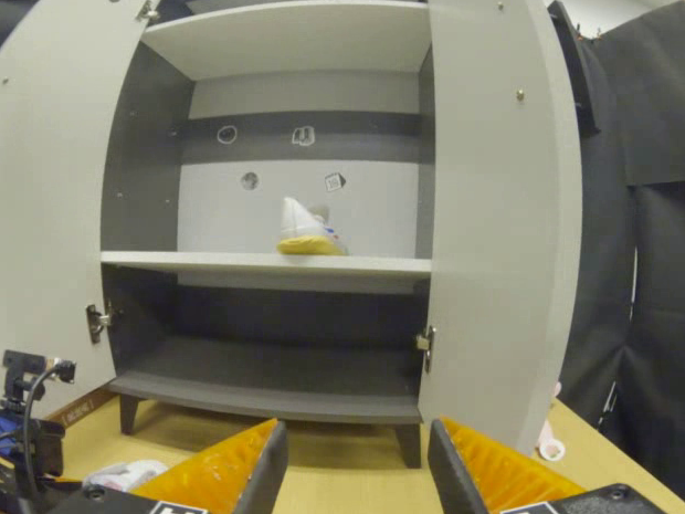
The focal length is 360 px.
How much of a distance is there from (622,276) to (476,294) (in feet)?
3.177

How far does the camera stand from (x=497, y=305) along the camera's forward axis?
0.219 metres

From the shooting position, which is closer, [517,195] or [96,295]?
[517,195]

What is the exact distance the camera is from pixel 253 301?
2.271 ft

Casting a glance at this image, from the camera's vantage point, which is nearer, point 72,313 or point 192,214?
point 72,313

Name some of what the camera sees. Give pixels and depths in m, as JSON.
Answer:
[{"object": "floor shoe", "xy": [125, 475], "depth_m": 0.276}]

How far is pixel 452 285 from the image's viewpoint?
1.067 feet

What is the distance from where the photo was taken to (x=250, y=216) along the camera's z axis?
702 mm

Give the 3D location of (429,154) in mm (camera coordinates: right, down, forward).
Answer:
(131, -182, 516)

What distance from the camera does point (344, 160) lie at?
2.233ft

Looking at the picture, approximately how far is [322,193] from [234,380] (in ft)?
1.386

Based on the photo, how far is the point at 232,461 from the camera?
0.104m

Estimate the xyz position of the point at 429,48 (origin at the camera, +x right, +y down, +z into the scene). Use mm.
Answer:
(150, -434, 524)

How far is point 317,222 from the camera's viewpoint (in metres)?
0.436

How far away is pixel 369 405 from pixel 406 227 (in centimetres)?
39.6

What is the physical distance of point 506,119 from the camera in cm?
20.6

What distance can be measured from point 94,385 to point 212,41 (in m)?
0.679

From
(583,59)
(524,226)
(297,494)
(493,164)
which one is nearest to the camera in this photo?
(524,226)
